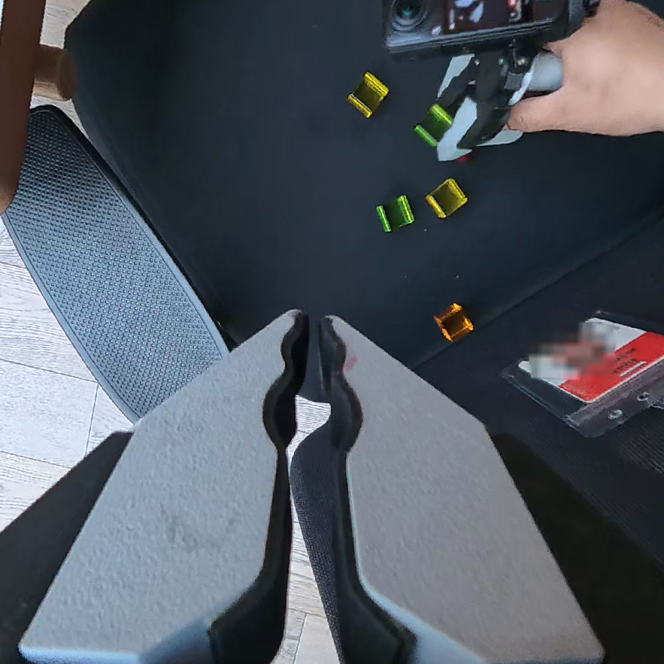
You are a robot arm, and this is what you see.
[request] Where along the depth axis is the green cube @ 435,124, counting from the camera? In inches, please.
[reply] 22 inches
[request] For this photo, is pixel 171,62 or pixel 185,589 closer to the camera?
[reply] Pixel 185,589
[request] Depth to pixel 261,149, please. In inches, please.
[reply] 22 inches
